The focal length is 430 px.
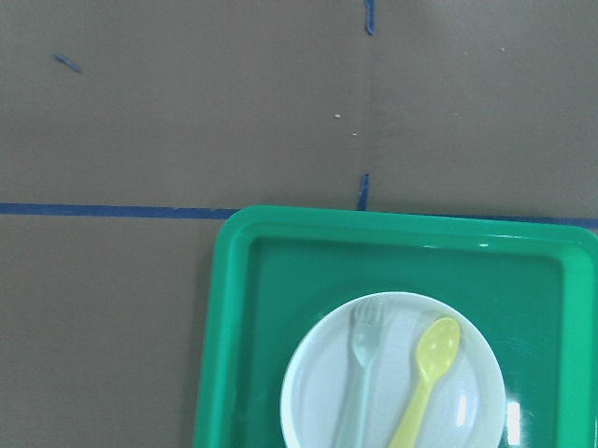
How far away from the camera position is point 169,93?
0.402 meters

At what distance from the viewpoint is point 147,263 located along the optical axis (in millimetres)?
397

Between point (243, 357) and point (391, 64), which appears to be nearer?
point (243, 357)

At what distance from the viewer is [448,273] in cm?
38.8

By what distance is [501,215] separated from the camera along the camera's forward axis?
1.299ft

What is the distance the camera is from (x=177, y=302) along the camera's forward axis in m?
0.393

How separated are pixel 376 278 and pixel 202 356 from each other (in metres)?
0.170

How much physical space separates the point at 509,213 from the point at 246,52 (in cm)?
28.3

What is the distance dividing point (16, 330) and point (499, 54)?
0.512 m

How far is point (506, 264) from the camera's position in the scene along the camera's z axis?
0.389 meters

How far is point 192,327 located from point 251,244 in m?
0.095

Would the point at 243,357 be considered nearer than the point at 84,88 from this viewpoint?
Yes

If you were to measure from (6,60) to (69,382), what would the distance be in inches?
11.93

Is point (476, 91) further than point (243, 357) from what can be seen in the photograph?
Yes

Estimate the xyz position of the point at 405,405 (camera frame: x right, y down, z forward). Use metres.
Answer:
(0.091, 0.154, 0.372)

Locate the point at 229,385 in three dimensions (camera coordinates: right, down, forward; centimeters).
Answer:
(-5.8, 13.3, 36.3)

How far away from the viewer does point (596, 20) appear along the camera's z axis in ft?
1.350

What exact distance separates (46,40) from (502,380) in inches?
19.94

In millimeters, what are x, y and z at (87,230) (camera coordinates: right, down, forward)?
(-194, 3, 398)

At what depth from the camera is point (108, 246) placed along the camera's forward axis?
1.304 ft

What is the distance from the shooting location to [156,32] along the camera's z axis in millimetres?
401
